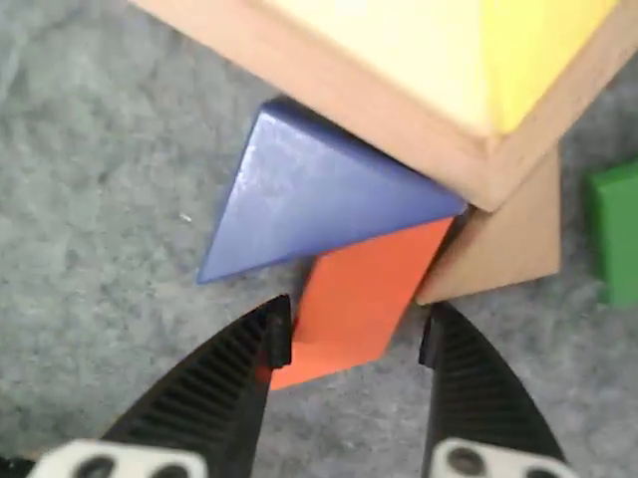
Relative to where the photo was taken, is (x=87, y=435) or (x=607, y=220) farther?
(x=87, y=435)

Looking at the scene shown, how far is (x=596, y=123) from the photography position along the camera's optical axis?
0.326ft

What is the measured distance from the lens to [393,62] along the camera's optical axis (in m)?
0.09

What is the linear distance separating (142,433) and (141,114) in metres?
0.07

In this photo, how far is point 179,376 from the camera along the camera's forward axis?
92mm

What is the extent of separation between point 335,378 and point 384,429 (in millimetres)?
27

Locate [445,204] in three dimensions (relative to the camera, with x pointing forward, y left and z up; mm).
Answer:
(97, -28, 6)

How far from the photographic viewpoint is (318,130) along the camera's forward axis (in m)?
0.09

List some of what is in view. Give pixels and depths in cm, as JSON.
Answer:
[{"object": "purple triangle", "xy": [300, 204], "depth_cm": 10.2}]

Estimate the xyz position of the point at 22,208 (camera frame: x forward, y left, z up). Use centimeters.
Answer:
(11.5, 7.4, 0.6)

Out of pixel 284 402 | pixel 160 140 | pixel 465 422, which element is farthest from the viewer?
pixel 284 402

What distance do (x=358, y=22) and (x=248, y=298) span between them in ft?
0.25

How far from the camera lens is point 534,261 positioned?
0.11 meters

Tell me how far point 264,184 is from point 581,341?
100 millimetres

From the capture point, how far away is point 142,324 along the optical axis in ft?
0.43

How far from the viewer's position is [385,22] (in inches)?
3.46

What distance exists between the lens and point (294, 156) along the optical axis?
96 millimetres

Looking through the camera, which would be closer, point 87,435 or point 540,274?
point 540,274
